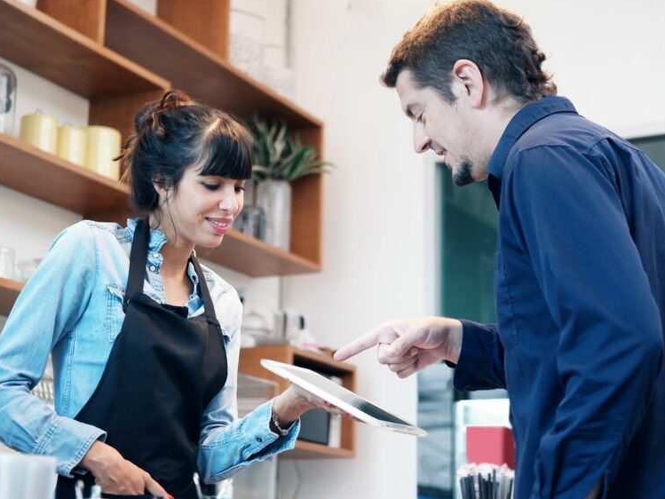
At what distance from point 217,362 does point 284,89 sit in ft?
9.40

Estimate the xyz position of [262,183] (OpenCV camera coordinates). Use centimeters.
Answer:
(-31, -29, 457)

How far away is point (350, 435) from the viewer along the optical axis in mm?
4555

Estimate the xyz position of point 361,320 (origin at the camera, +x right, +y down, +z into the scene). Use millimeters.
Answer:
(131, 317, 4732)

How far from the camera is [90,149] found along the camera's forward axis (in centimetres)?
345

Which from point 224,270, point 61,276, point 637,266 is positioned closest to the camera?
point 637,266

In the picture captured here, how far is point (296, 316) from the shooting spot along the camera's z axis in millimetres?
4448

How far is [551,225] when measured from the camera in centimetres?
127

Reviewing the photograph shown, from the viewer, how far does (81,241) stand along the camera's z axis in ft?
6.39

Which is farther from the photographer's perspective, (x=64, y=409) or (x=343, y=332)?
(x=343, y=332)

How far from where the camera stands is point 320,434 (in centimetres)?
427

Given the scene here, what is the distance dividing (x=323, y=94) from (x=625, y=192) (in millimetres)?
3754

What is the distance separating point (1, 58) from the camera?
3.43 metres

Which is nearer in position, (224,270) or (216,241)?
(216,241)

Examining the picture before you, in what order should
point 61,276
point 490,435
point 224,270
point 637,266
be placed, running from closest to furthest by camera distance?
point 637,266
point 61,276
point 490,435
point 224,270

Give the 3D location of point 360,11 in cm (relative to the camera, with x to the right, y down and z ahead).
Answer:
(14, -113, 500)

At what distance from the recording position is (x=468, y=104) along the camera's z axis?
1615 millimetres

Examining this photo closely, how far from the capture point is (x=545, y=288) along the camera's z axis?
126cm

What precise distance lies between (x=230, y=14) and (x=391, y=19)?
0.78m

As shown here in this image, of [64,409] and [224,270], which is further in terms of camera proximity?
[224,270]

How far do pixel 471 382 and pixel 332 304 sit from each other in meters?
3.03

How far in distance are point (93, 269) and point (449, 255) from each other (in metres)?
2.92

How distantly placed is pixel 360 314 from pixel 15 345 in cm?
300
